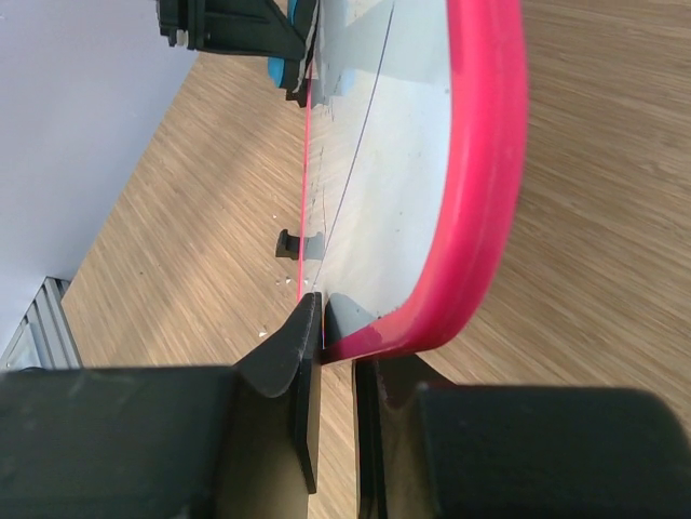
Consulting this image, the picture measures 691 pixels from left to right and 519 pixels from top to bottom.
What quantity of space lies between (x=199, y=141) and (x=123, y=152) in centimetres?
18.8

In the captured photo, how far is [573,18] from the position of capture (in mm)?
263

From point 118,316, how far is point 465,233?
0.517m

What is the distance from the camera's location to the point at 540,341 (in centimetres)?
23.1

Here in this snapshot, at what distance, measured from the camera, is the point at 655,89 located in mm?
228

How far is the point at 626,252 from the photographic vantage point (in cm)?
21.8

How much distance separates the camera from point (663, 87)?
226 mm

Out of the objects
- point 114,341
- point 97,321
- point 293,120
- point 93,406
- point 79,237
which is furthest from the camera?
point 79,237

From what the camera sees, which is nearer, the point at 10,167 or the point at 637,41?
the point at 637,41

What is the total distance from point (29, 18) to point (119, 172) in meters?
0.199

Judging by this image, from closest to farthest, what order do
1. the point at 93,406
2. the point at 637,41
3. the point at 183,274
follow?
the point at 93,406, the point at 637,41, the point at 183,274

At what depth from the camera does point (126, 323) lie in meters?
0.474

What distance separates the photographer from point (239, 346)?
0.363m

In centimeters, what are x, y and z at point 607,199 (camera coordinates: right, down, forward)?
(14.2, -3.2, 22.9)

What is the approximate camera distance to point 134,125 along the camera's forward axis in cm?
58.2

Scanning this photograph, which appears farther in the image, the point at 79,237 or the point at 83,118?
the point at 79,237

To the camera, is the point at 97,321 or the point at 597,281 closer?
the point at 597,281

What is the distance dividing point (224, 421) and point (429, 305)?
0.042m

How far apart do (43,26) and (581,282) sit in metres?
0.596

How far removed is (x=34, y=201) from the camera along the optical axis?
56.2 centimetres

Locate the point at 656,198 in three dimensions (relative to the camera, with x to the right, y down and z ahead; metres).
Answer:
(0.160, -0.031, 0.216)

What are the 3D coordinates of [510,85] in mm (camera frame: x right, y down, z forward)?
(22, -24, 57)

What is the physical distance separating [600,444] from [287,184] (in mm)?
360
